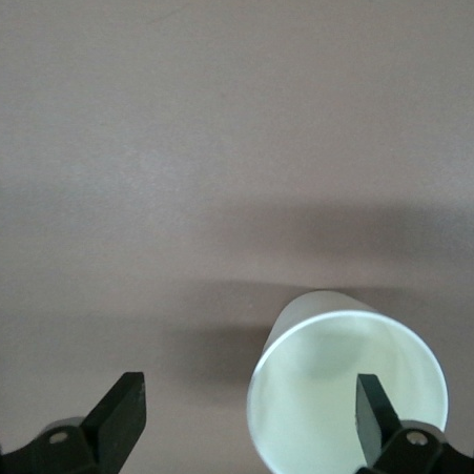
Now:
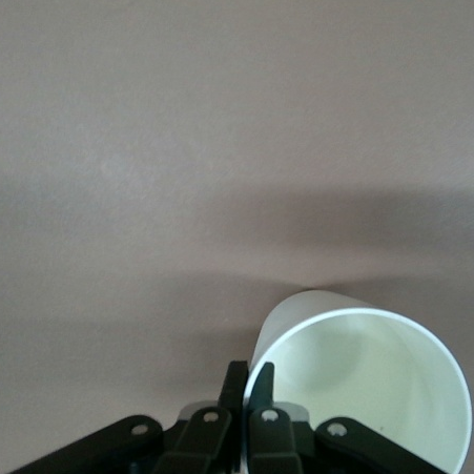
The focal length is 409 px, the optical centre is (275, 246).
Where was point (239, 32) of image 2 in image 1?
[270, 40]
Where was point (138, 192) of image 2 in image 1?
[173, 186]
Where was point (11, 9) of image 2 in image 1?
[63, 17]
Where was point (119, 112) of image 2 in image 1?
[158, 112]
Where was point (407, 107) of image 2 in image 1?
[423, 113]
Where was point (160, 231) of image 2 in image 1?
[192, 222]
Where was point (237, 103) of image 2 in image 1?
[266, 106]
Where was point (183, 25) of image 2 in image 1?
[219, 33]
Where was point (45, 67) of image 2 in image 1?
[92, 69]
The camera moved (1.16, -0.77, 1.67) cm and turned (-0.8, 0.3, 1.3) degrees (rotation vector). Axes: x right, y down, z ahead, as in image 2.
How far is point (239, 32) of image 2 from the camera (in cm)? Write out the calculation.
In image 1: (270, 40)
Lens distortion: small
Corrected for the turn = (270, 40) rotated by (0.8, -0.3, -1.3) degrees = (263, 33)
Disparity in x = 263 - 239 = 24 px
Pixels from centre = 263 - 275 = -12 px
Depth = (focal length * move right - pixels from centre * move ahead) / disparity = (409 * 1.16 - (-12) * 1.67) / 24 = (474.44 - (-20.04)) / 24 = 494.48 / 24 = 20.6 cm
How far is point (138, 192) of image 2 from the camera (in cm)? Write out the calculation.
In image 1: (173, 186)
Lens distortion: small
Corrected for the turn = (173, 186) rotated by (0.8, -0.3, -1.3) degrees = (169, 182)
Disparity in x = 169 - 138 = 31 px
Pixels from centre = 169 - 275 = -106 px
Depth = (focal length * move right - pixels from centre * move ahead) / disparity = (409 * 1.16 - (-106) * 1.67) / 31 = (474.44 - (-177.02)) / 31 = 651.46 / 31 = 21.0 cm
